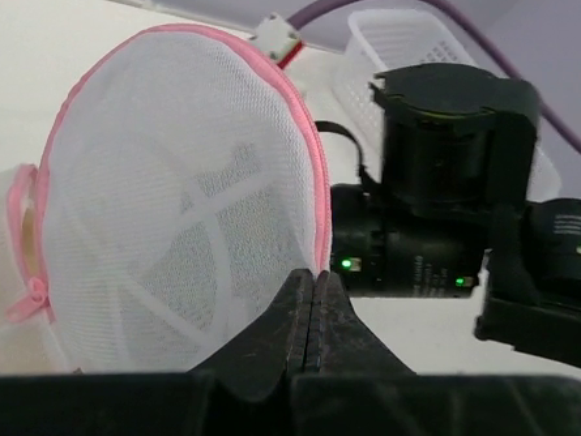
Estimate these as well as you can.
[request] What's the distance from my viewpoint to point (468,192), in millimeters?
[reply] 223 millimeters
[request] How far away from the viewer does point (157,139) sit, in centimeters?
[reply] 17.4 centimeters
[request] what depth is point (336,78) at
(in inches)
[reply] 27.8 inches
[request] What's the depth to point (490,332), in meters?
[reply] 0.232 meters
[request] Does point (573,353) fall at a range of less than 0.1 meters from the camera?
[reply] no
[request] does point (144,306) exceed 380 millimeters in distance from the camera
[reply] no
